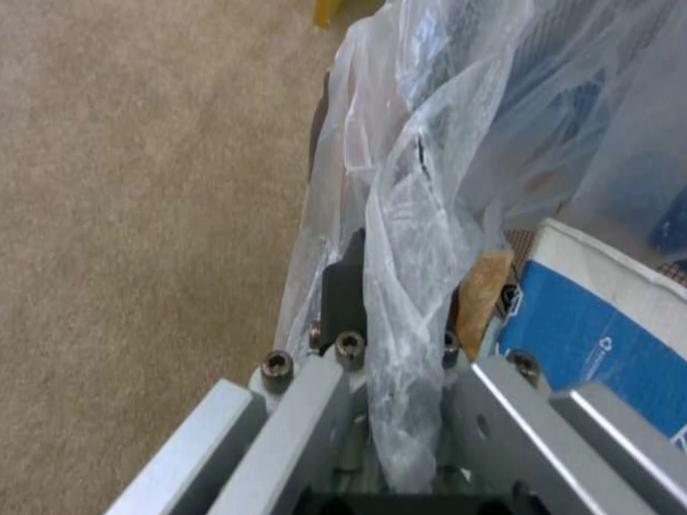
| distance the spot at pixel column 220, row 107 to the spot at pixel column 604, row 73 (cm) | 50.8 |
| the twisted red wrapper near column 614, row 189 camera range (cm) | No twisted red wrapper visible |
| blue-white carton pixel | column 600, row 324 |
